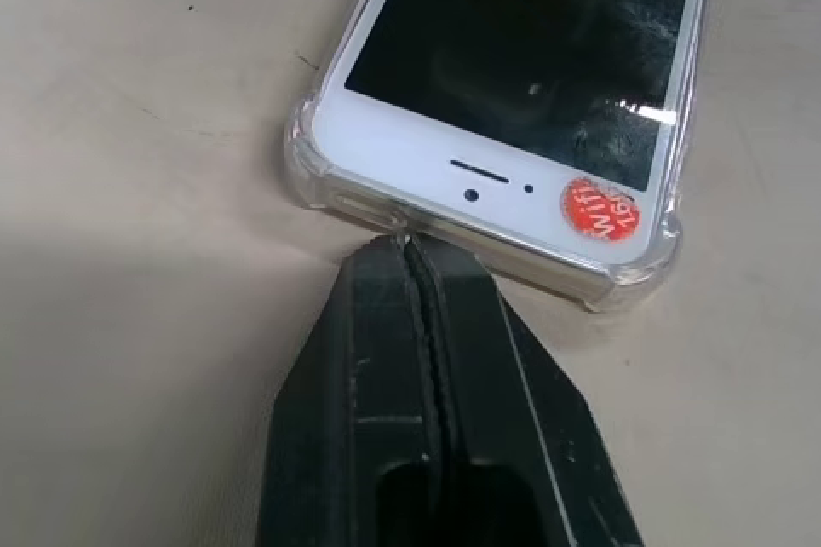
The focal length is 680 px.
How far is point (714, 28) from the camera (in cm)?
12.8
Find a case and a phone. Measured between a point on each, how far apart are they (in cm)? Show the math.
Case: at (605, 288), depth ~ 9.9 cm
Phone: at (503, 97), depth ~ 11.2 cm
Offset in the image plane ~ 3.3 cm
Depth offset = 11.2 - 9.9 = 1.3 cm
Total distance = sqrt(offset in the image plane**2 + depth offset**2) = sqrt(3.3**2 + 1.3**2) = 3.5 cm
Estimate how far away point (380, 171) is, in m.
0.103
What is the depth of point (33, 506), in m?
0.082
